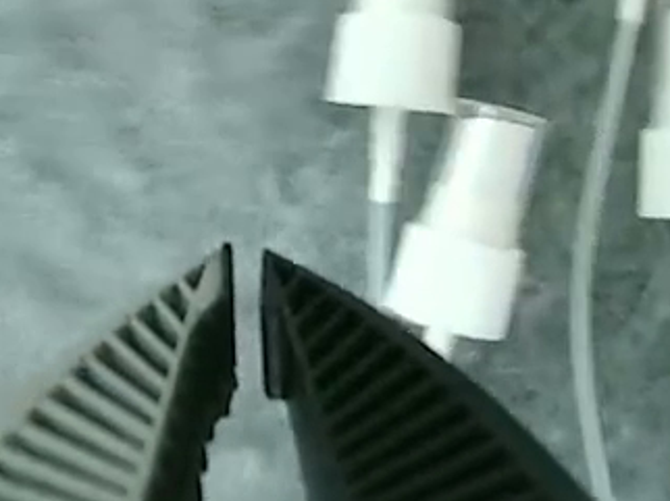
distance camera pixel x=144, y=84 175 millimetres
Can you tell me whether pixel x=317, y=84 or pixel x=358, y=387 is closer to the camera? pixel x=358, y=387
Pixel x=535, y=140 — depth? 164 millimetres
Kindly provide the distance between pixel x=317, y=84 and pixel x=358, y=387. 80 millimetres
